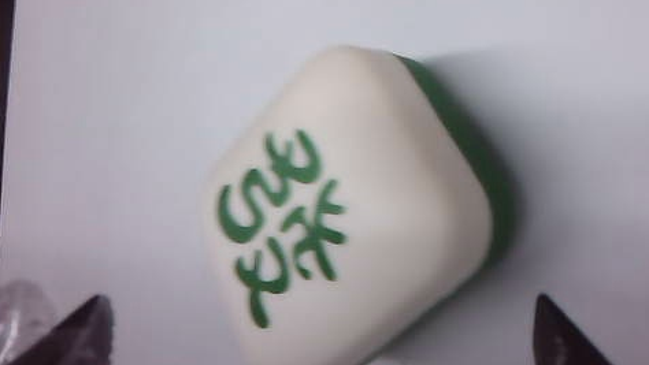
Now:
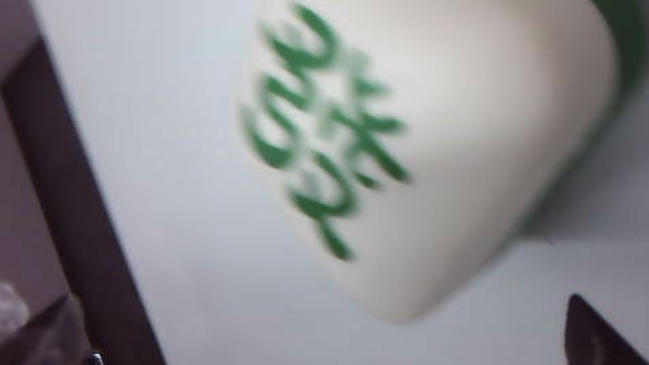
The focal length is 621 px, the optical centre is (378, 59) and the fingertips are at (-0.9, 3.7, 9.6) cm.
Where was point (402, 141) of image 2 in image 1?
[340, 250]
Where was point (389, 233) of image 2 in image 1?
[304, 315]
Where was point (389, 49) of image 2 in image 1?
[355, 184]
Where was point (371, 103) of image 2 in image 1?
[327, 215]
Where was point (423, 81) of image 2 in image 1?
[369, 213]
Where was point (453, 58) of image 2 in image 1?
[393, 204]
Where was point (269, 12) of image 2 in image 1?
[274, 127]
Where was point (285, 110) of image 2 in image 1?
[260, 200]
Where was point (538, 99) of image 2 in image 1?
[438, 249]
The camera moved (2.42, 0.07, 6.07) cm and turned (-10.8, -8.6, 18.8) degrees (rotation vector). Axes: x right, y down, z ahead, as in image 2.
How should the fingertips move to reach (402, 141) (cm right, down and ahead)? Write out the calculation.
Match in image 1: (340, 250)
Lens distortion: small
Without the rotation = (340, 250) rotated by (10.8, 8.6, -18.8) degrees = (475, 117)
Shift in x = 475 − 402 = 73 px
Pixels from centre = 475 − 378 = 97 px
Depth = (focal length × move right − pixels from centre × move ahead) ÷ shift = (621 × 2.42 − 97 × 6.07) ÷ 73 = (1502.82 − 588.79) ÷ 73 = 914.03 ÷ 73 = 12.5 cm
Right of the camera = (x − centre x) × depth ÷ focal length = (402 − 378) × 12.5 ÷ 621 = 0.5 cm
Down from the camera = (y − centre y) × depth ÷ focal length = (141 − 59) × 12.5 ÷ 621 = 1.7 cm
From the fingertips = (right, down, depth) − fingertips = (0.5, 1.7, 12.5) − (-0.9, 3.7, 9.6) = (1.4, -2.0, 2.9) cm
Would the fingertips close on that exact spot? no
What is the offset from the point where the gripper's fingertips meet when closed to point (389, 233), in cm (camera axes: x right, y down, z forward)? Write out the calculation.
Match in image 1: (304, 315)
Lens distortion: small
Without the rotation = (304, 315) rotated by (10.8, 8.6, -18.8) degrees = (461, 183)
Shift in x = 461 − 389 = 72 px
Pixels from centre = 461 − 378 = 83 px
Depth = (focal length × move right − pixels from centre × move ahead) ÷ shift = (621 × 2.42 − 83 × 6.07) ÷ 72 = (1502.82 − 503.81) ÷ 72 = 999.01 ÷ 72 = 13.9 cm
Right of the camera = (x − centre x) × depth ÷ focal length = (389 − 378) × 13.9 ÷ 621 = 0.2 cm
Down from the camera = (y − centre y) × depth ÷ focal length = (233 − 59) × 13.9 ÷ 621 = 3.9 cm
From the fingertips = (right, down, depth) − fingertips = (0.2, 3.9, 13.9) − (-0.9, 3.7, 9.6) = (1.1, 0.2, 4.3) cm
Would the fingertips close on that exact spot? no
